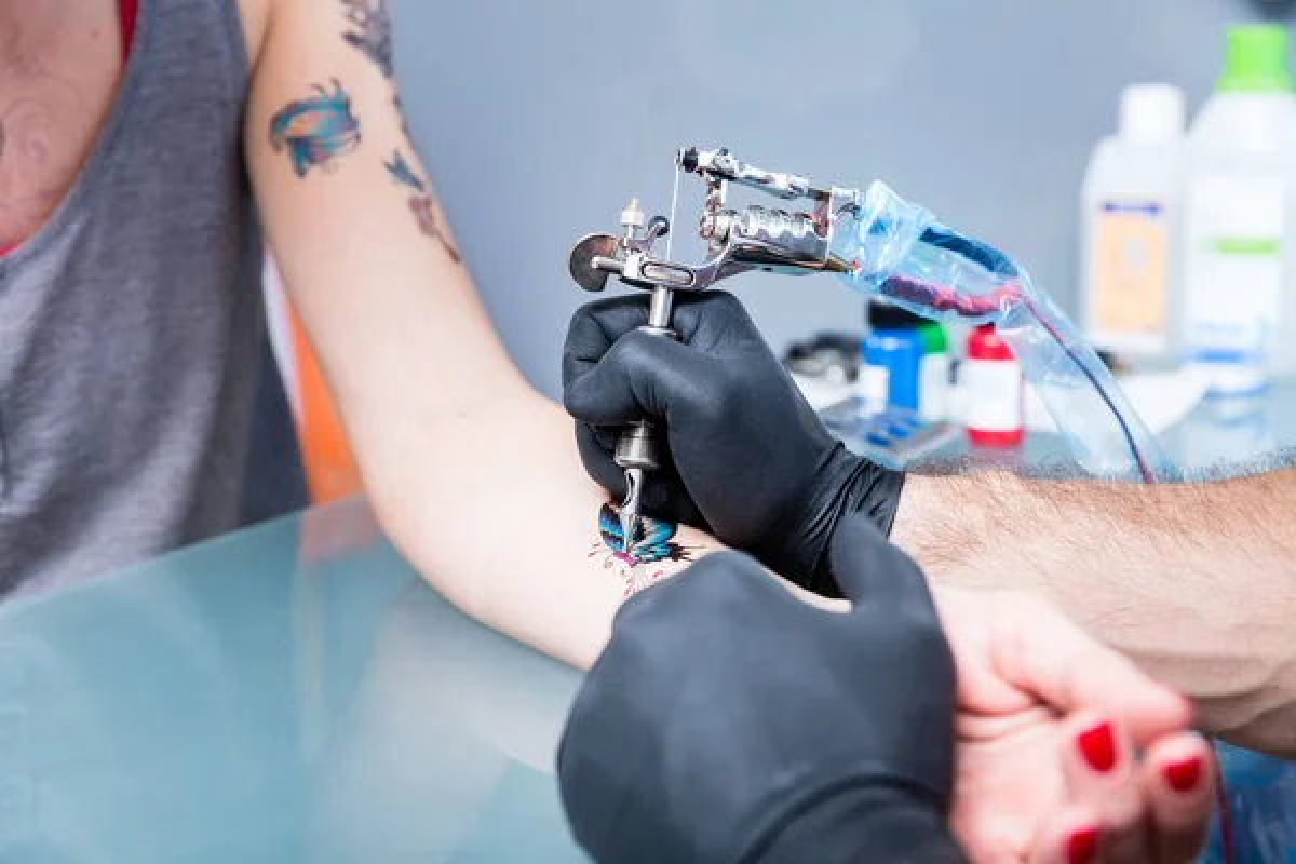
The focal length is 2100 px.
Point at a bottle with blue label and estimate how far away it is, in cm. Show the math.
Position in the image: (1135, 227)
Opposite edges: (1124, 357), (1145, 85)
Size in pixels = √((1145 - 1124)² + (357 - 85)²) = 273 px
Real size ≈ 16.7 cm
Depth = focal length · real size / size in pixels = 2100 · 16.7 / 273 = 128.5 cm
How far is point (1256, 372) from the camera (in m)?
1.255
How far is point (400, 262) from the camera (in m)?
1.054
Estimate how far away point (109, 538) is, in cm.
110.2
